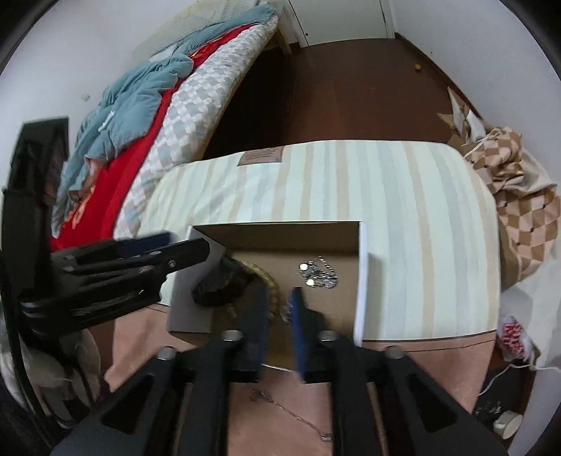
[INFO] 3D distance between the surface at [426, 269] and the surface at [385, 106]: 1053 millimeters
[INFO] lens-to-surface at [292, 287] distance: 232 millimeters
[INFO] the surface at [280, 174] vs the surface at [426, 269] closest: The surface at [426, 269]
[INFO] the surface at [161, 223] depth estimate: 360 millimeters
